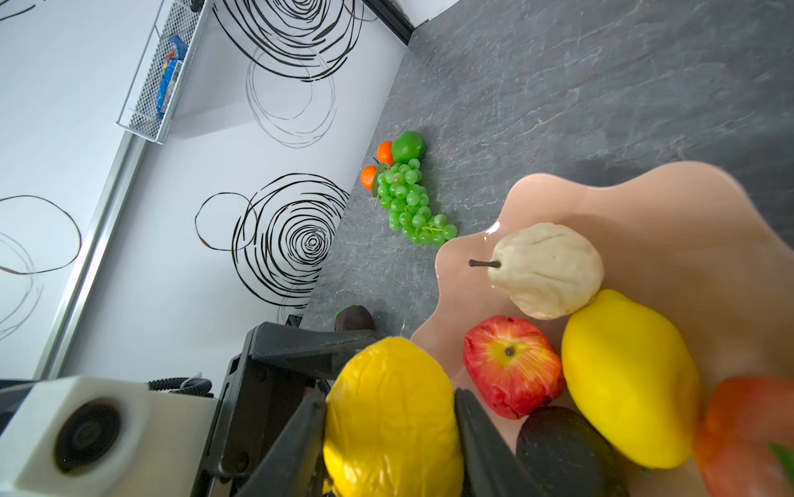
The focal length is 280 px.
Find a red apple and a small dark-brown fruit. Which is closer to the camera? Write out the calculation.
Red apple: at (511, 365), depth ≈ 18.9 cm
Small dark-brown fruit: at (354, 318), depth ≈ 40.3 cm
Compare the depths: 18.9 < 40.3
Closer to the camera: red apple
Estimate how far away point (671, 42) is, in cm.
23.5
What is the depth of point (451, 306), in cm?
27.5
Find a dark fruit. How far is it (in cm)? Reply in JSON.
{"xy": [563, 452], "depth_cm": 15.5}
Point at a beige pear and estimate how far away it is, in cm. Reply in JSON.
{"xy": [546, 271], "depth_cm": 17.6}
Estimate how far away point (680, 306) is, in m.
0.172
